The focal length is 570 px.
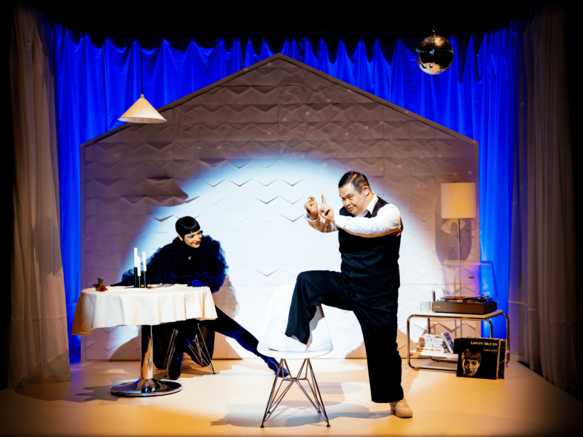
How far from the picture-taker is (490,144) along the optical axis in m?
5.91

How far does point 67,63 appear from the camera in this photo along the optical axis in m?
6.13

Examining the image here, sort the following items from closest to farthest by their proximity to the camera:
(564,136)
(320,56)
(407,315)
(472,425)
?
(472,425) < (564,136) < (407,315) < (320,56)

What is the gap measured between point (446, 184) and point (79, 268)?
3.85 meters

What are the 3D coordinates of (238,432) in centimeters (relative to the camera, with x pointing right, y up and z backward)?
(-32, -126, -336)

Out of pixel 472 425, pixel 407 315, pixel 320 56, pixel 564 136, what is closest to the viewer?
pixel 472 425

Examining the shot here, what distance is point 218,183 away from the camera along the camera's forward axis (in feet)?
17.9

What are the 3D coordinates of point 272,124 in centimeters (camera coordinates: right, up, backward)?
(-19, 91, -548)

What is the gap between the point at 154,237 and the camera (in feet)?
17.8

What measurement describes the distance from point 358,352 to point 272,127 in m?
2.29

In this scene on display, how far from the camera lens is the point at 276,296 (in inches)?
152

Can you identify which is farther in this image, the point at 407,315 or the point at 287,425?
the point at 407,315

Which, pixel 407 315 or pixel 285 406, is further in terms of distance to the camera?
pixel 407 315

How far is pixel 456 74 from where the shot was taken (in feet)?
21.1

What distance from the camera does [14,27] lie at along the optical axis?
4.53 m

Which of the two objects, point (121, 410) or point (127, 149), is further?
point (127, 149)

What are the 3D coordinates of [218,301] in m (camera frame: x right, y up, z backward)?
(-0.70, -0.78, -5.40)

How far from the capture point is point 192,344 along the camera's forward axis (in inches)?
196

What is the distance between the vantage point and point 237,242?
5431 mm

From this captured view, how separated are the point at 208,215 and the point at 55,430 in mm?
2501

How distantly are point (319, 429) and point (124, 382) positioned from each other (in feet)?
6.29

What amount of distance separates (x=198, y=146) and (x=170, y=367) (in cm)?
208

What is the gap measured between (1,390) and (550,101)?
4.77m
